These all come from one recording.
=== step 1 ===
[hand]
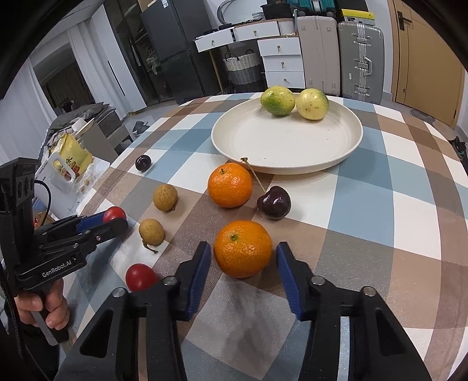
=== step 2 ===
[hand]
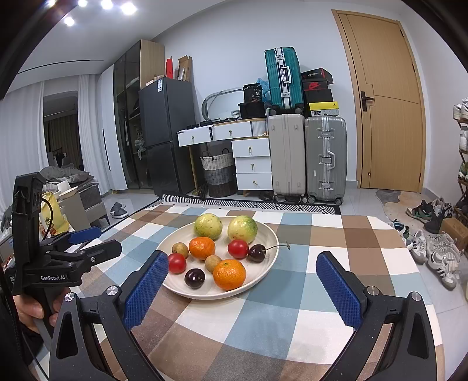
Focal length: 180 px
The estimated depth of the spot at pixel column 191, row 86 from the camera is 265.4cm.
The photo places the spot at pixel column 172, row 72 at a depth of 243.2cm.
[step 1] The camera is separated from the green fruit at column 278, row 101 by 28.5cm.
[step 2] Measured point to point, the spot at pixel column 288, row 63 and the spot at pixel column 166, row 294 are 219.8cm apart.
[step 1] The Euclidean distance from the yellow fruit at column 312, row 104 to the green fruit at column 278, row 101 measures 6.5cm.
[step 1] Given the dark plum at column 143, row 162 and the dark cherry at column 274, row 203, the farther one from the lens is the dark plum.
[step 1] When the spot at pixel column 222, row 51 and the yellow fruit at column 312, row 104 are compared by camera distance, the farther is the spot at pixel column 222, row 51.
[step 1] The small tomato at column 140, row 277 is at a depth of 14.7cm.
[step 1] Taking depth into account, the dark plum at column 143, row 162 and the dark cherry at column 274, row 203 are 27.3cm apart.
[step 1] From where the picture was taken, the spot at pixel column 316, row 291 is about 7.1cm away.
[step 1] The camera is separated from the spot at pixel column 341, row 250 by 15.1cm.
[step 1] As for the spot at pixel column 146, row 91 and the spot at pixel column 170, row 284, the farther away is the spot at pixel column 146, row 91.
